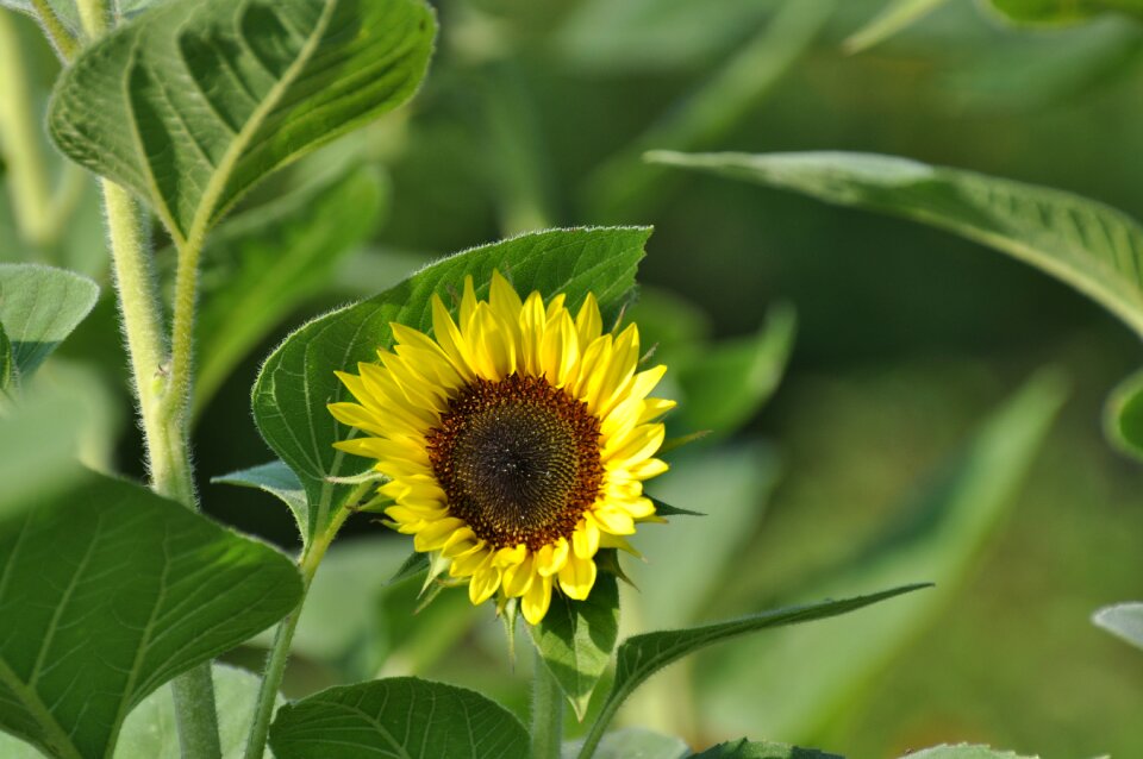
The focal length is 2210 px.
The physical width of the brown flower center seen at (518,459) comes out to 2 inches.
Between the drooping leaf seen at (969,215) and the brown flower center seen at (518,459), the object deeper in the scene is the drooping leaf.
Measured from the camera, the large green leaf seen at (410,302) is 28 inches away.
